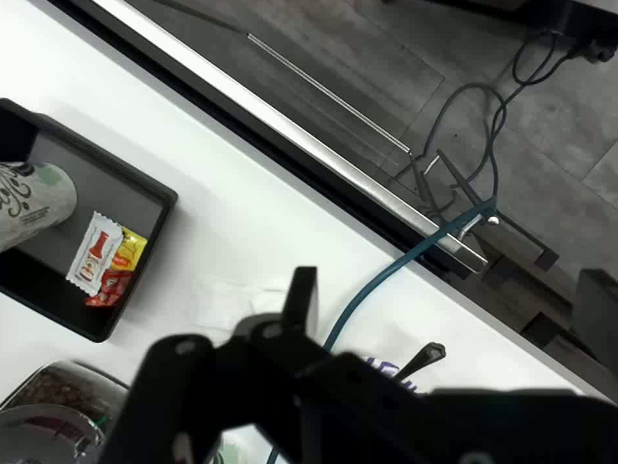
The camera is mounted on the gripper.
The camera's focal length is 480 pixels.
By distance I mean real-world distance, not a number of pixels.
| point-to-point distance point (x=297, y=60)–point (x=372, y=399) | 1.262 meters |
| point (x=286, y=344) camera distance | 0.112 meters |
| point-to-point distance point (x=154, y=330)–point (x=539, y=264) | 0.867 meters |
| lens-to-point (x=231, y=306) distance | 0.495 meters |
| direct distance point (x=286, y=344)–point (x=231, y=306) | 0.394 meters |
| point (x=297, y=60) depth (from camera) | 1.252 meters |
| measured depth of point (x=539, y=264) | 1.050 meters |
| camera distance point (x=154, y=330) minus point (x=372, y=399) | 0.441 meters |
